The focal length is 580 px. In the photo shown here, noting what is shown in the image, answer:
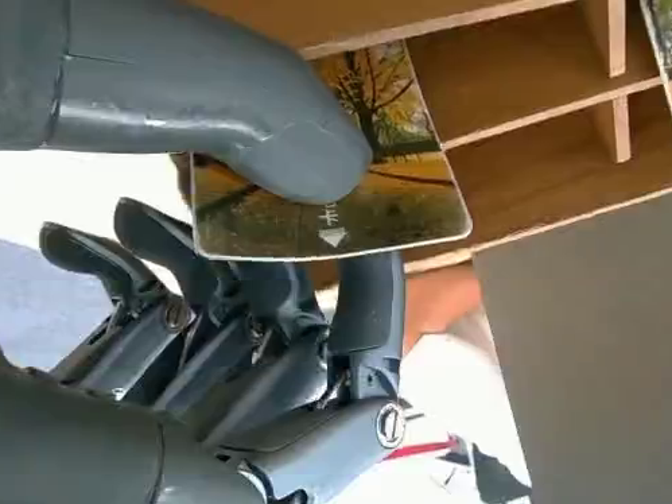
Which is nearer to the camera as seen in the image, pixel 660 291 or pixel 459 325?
pixel 660 291

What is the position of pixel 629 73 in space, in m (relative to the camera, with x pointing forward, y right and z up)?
(0.140, 0.072, 0.044)

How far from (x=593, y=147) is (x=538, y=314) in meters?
0.165

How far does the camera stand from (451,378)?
551 mm

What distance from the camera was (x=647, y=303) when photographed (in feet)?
0.962

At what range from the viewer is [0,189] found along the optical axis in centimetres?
32.3

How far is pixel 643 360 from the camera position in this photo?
0.281 m

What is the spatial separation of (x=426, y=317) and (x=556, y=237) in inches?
10.27

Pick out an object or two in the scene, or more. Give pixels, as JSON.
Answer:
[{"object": "card", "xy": [385, 210]}]

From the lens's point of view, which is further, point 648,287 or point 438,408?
point 438,408

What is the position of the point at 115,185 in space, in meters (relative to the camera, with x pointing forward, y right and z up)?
(0.347, -0.131, 0.040)

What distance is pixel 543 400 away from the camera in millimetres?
293

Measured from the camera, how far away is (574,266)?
323 mm

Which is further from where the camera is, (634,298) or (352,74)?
(634,298)

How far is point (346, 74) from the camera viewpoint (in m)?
0.142

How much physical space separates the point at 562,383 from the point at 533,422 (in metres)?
0.025

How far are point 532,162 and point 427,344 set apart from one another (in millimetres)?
401

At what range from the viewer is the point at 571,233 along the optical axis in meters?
0.334
